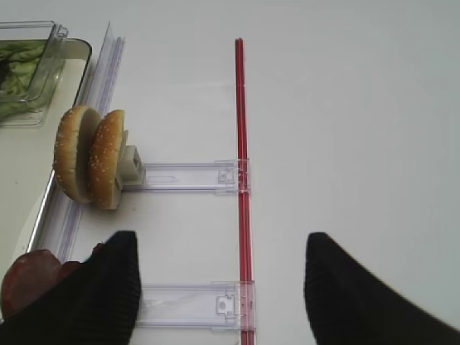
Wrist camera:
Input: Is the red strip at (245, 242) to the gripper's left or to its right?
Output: Horizontally, the red strip at (245, 242) is offset from the gripper to the right.
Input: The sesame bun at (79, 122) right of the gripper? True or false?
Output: False
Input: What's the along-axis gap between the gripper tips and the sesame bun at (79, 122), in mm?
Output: Measured along the approach axis, the fingertips are short of the sesame bun at (79, 122) by 227 mm.
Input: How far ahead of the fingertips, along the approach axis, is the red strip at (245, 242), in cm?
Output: In the pointing direction, the distance still to close between the jaws and the red strip at (245, 242) is 21.5 cm.
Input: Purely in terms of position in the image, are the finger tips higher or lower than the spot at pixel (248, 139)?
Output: In the image, the finger tips appear lower than the spot at pixel (248, 139).
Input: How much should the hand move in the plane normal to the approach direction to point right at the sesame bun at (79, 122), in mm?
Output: The alignment correction needed for the sesame bun at (79, 122) in the end effector's frame is 118 mm left and 29 mm down.
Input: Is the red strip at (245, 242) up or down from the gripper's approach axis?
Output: In gripper coordinates, the vertical direction toward the red strip at (245, 242) is down.
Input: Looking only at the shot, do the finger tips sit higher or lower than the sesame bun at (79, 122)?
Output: In the shot, the finger tips appear lower than the sesame bun at (79, 122).
